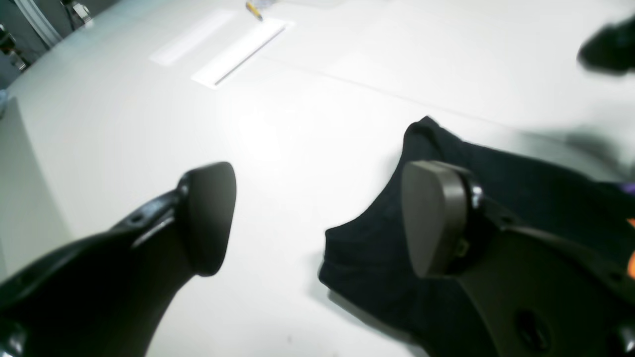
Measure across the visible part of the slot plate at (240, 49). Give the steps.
Actual size ≈ 21.8 cm
Opposite edges: (201, 83), (278, 19)
Size in the image = sqrt((278 - 201)^2 + (83 - 19)^2) = 100 px
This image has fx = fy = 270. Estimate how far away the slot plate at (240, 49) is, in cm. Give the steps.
Distance from the camera = focal length * actual size / size in the image = 270 * 21.8 / 100 = 58.9 cm
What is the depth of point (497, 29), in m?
0.387
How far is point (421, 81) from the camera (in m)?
0.369
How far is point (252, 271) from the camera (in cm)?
28.2
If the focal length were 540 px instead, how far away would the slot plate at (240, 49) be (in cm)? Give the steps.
Distance from the camera = focal length * actual size / size in the image = 540 * 21.8 / 100 = 117.7 cm
